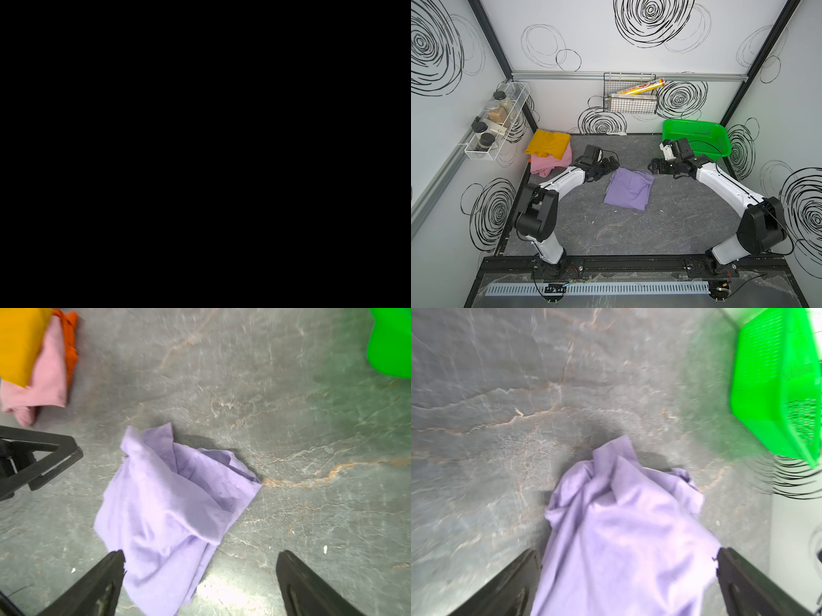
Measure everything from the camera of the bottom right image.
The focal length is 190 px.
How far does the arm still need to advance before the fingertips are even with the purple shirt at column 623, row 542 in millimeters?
60 mm.
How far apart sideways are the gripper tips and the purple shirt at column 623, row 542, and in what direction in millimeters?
5 mm to the left.
